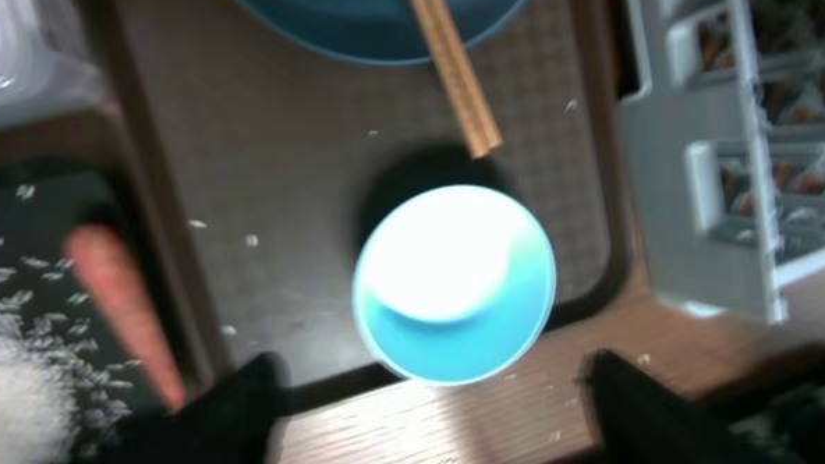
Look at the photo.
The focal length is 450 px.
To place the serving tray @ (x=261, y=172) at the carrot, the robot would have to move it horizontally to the left in the image.
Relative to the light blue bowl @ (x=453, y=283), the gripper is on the left.
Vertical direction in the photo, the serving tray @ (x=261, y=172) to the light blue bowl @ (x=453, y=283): down.
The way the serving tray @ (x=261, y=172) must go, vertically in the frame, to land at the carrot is down.
